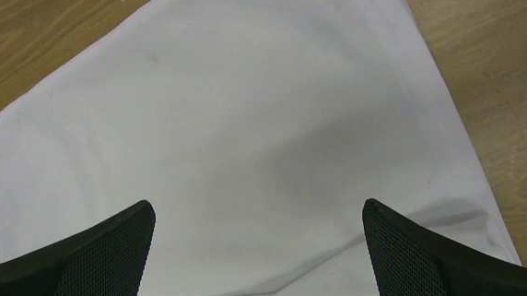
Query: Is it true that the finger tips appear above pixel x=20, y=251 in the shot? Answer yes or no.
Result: yes
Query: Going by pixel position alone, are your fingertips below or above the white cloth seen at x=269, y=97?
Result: below
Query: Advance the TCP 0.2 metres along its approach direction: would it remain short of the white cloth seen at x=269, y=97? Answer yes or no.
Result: no
